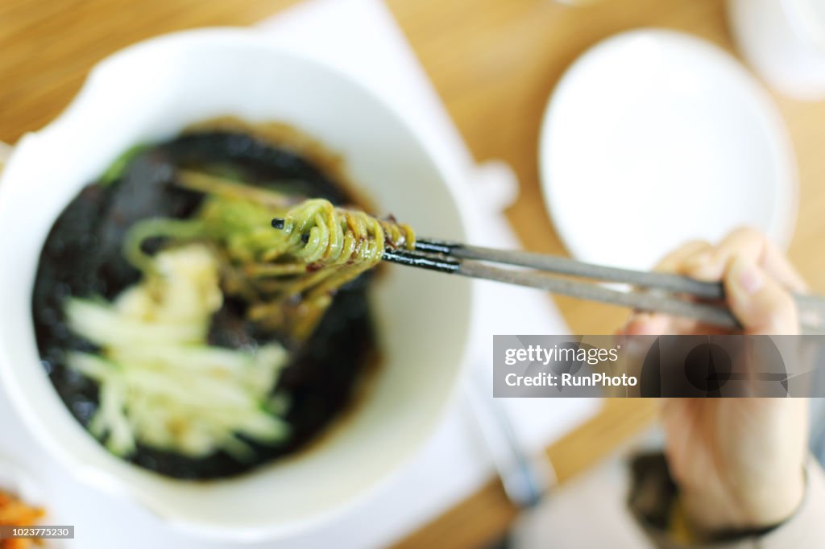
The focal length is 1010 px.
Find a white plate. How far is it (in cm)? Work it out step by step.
Position in the image: (661, 150)
Opposite edges: (540, 148), (792, 156)
Apparent span = √((792 - 540)² + (156 - 148)²) = 252 px
Actual span ≈ 12.5 cm
Distance from the camera = focal length × actual span / apparent span = 1010 × 12.5 / 252 = 50.1 cm
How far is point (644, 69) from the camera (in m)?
0.495
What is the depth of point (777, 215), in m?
0.497
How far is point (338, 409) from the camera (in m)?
0.445
